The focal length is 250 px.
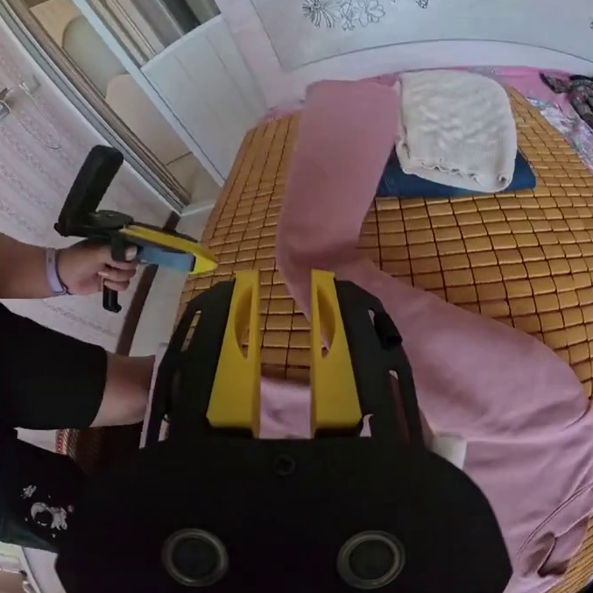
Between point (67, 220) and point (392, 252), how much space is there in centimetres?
39.8

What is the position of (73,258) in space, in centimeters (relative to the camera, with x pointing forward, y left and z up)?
(21.4, 26.2, 3.7)

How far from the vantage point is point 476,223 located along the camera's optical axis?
0.920 feet

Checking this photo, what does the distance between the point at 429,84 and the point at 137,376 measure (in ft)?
2.48

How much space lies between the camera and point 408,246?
304mm

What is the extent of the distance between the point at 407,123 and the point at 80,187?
460mm

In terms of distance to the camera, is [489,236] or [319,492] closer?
[319,492]

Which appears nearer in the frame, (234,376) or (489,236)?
(234,376)

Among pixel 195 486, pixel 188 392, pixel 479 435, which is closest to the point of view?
pixel 195 486

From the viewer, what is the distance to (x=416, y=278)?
282mm

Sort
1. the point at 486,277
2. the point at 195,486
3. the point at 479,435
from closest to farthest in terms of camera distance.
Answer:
the point at 195,486, the point at 479,435, the point at 486,277

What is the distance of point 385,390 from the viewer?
0.226 ft

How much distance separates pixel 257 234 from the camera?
0.41 meters

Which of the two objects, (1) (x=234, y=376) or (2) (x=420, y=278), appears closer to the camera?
(1) (x=234, y=376)

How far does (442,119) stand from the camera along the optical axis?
0.30 meters

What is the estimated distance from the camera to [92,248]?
0.22m

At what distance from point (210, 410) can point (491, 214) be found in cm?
39.5

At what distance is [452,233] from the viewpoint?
0.941 feet

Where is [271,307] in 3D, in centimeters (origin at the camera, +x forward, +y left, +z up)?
(33.7, 3.5, -1.6)

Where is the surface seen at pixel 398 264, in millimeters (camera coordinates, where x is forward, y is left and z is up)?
(299, -132, 38)

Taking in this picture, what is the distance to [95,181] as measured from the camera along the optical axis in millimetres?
190

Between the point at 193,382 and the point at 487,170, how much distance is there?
15.54 inches

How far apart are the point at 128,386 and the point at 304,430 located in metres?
0.28
